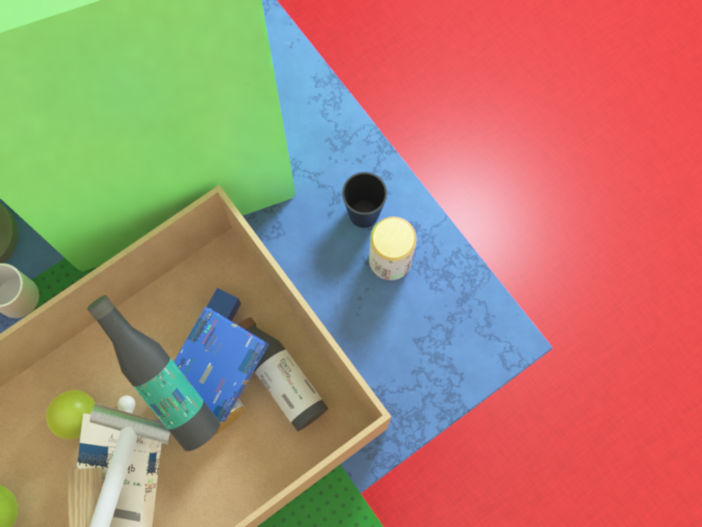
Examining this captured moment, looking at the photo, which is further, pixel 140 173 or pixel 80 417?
pixel 80 417

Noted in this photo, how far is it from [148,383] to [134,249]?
7.94 inches

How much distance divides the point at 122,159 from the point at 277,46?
50.4cm

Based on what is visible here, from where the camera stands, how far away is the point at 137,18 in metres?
0.91

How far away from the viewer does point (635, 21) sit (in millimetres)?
2283

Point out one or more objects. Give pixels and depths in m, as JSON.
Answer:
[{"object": "bottle", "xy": [156, 378], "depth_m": 1.247}, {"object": "bulb", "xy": [126, 404], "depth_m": 1.428}]

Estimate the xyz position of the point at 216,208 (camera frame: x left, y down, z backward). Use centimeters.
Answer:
(19.4, -7.9, -141.5)

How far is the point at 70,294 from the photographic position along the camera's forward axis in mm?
1332

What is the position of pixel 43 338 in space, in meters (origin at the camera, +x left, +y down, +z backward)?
(0.443, 0.108, -1.405)

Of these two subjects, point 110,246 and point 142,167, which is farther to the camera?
point 110,246

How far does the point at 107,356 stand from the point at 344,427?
1.223 ft

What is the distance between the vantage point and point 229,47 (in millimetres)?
1024

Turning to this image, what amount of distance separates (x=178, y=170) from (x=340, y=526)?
1.833 ft

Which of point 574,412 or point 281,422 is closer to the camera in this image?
point 281,422

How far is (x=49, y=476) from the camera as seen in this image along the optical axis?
142.7 cm

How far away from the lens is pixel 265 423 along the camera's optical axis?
144.5cm

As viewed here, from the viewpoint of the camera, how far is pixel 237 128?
4.005 ft

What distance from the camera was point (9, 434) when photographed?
4.732 feet
